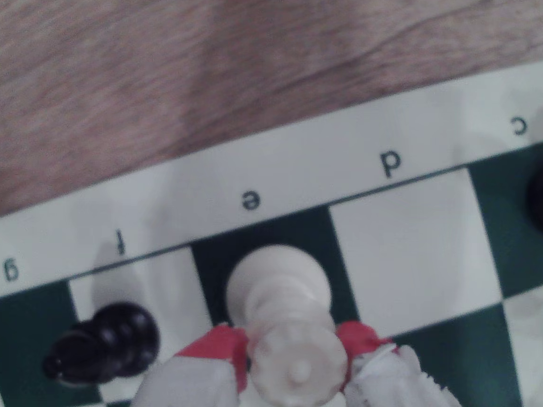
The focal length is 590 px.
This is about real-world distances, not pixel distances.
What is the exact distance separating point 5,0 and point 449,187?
15.7 cm

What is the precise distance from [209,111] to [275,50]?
2.5cm

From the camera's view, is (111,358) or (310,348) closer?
(310,348)

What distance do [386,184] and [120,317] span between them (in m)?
0.076

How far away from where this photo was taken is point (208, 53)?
0.521ft

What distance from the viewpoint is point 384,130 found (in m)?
0.150

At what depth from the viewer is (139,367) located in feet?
0.482

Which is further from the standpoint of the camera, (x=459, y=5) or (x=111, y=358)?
(x=459, y=5)

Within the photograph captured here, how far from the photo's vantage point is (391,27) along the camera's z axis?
6.03 inches

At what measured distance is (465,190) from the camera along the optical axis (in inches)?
5.76

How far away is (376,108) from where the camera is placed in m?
0.151

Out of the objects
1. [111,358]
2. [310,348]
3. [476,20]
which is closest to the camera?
[310,348]

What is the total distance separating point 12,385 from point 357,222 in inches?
4.56

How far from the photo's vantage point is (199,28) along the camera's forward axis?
160 millimetres

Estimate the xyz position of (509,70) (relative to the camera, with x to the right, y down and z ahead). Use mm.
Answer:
(66, -38, 147)

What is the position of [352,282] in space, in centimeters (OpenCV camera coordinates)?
(2.1, 2.0, 14.8)

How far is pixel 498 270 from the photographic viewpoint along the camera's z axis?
0.471ft

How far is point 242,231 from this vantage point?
153 mm

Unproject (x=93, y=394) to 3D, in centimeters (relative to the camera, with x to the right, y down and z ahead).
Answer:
(-5.2, 5.5, 15.4)

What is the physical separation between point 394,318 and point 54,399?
10.2cm

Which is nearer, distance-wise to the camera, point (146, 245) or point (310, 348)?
point (310, 348)

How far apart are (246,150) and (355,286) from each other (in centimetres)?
4.5

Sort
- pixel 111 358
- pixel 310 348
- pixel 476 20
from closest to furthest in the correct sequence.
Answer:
pixel 310 348
pixel 111 358
pixel 476 20
